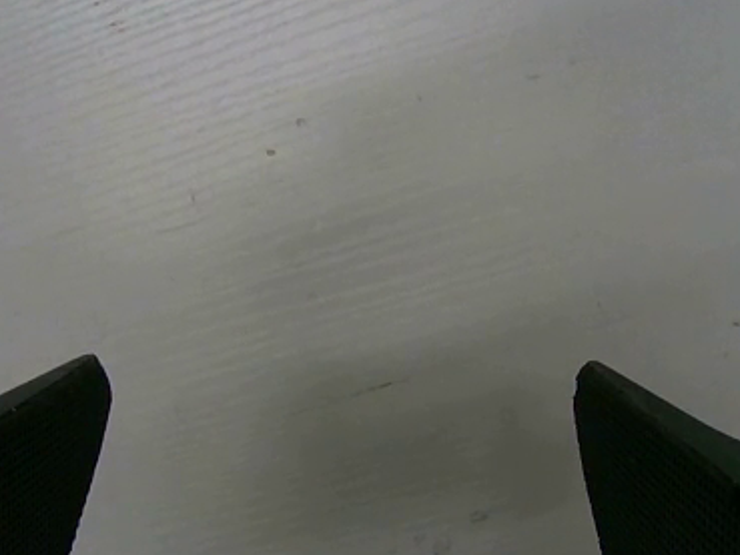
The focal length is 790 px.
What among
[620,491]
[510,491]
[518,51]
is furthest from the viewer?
[510,491]

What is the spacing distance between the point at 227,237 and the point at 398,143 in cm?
5.6

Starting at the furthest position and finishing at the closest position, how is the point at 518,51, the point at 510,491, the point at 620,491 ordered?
the point at 510,491
the point at 518,51
the point at 620,491

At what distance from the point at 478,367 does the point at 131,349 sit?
0.103 metres

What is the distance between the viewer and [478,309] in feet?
0.755

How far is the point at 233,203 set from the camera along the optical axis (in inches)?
8.84

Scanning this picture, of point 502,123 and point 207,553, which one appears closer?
point 502,123

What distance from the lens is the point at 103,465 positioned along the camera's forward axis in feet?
0.781

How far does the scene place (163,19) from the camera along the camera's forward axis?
0.216 metres

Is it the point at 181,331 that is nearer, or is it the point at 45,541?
the point at 45,541

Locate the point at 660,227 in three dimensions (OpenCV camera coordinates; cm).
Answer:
(8.4, -1.4, 22.6)

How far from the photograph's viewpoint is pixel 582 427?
0.144 meters

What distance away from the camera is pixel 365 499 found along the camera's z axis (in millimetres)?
240

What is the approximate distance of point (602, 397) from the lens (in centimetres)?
13.2

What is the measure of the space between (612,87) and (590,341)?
7.3cm

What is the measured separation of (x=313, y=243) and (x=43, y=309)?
0.082 meters

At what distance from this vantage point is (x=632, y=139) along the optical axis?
22.2 centimetres

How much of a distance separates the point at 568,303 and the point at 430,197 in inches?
2.02

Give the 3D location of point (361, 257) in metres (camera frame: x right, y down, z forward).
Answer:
(-0.002, -0.006, 0.227)

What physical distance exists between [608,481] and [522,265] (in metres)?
0.107

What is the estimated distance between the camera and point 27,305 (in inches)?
9.03

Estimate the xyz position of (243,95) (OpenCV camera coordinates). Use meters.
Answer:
(-0.035, -0.051, 0.219)
